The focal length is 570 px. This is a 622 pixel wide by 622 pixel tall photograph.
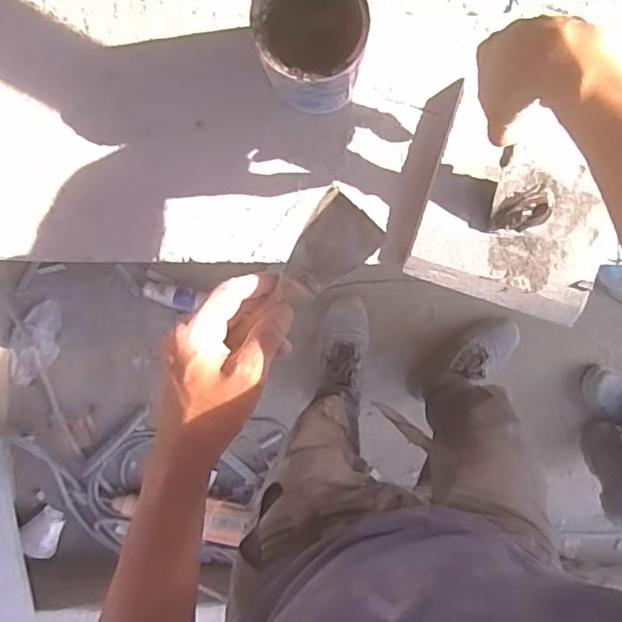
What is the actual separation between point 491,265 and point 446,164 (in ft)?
0.384

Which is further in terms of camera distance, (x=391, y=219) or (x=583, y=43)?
(x=391, y=219)

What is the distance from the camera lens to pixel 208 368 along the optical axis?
40.7 cm

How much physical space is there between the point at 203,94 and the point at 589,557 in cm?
143.8

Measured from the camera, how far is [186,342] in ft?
1.339

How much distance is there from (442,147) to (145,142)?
31.6cm

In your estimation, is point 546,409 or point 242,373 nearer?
point 242,373

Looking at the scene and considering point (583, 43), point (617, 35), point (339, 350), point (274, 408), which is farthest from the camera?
point (274, 408)

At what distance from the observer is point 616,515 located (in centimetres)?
120.9

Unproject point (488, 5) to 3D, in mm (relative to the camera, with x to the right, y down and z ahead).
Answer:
(188, -324, 573)

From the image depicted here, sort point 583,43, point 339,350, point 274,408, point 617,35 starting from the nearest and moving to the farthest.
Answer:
1. point 583,43
2. point 617,35
3. point 339,350
4. point 274,408

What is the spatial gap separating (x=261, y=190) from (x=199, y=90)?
0.123 meters

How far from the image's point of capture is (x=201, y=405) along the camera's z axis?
40.0 cm

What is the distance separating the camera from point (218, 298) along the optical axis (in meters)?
0.428

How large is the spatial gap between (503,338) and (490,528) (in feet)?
3.149

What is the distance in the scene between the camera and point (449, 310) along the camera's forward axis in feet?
4.451

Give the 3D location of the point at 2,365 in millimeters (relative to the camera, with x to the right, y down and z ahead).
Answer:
(-719, 125, 1429)

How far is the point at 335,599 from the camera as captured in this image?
0.345 meters

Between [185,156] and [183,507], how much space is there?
0.371m

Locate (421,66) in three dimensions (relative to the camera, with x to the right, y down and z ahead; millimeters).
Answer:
(118, -261, 588)

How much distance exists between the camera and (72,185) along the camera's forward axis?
630mm

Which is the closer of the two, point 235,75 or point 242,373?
point 242,373

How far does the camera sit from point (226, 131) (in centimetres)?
61.1
